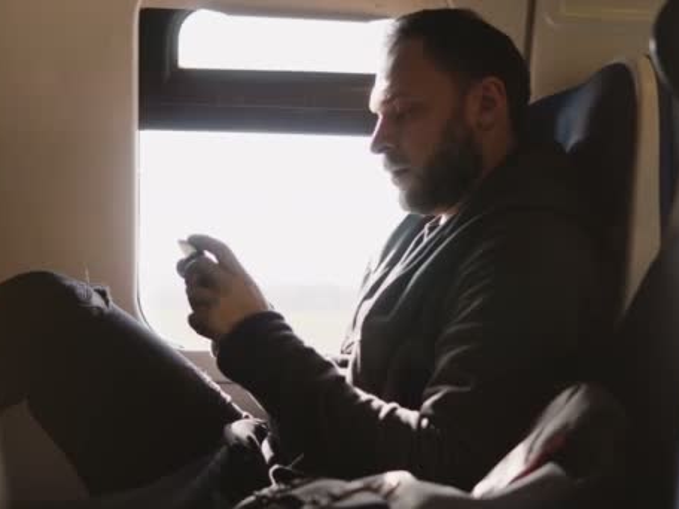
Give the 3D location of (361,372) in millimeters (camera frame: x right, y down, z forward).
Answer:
(28, 156, 1312)

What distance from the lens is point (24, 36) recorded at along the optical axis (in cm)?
166

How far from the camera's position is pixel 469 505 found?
2.81 ft

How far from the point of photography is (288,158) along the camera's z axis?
1.82 m

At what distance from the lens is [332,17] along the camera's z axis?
1722 millimetres

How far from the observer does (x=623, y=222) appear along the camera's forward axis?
4.19 ft

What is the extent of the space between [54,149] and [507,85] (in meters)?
0.77

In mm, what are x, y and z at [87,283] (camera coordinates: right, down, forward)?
(-407, 47, 1622)

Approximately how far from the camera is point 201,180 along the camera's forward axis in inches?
71.7

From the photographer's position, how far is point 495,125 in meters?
1.39

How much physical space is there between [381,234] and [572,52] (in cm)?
48

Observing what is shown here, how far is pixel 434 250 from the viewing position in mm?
1311

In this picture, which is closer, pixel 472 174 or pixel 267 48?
pixel 472 174

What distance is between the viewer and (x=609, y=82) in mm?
1309

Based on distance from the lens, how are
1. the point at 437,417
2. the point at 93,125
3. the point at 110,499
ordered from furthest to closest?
1. the point at 93,125
2. the point at 110,499
3. the point at 437,417

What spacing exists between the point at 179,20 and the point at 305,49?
0.23 meters

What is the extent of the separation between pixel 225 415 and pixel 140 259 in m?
0.38

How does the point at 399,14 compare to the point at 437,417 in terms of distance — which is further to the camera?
the point at 399,14

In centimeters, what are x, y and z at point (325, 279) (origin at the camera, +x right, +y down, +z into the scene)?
(-3, 5, 190)

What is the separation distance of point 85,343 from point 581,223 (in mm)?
722

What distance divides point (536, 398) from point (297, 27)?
0.92 m

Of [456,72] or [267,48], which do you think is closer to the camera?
[456,72]

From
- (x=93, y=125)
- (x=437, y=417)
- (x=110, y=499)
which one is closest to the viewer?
(x=437, y=417)
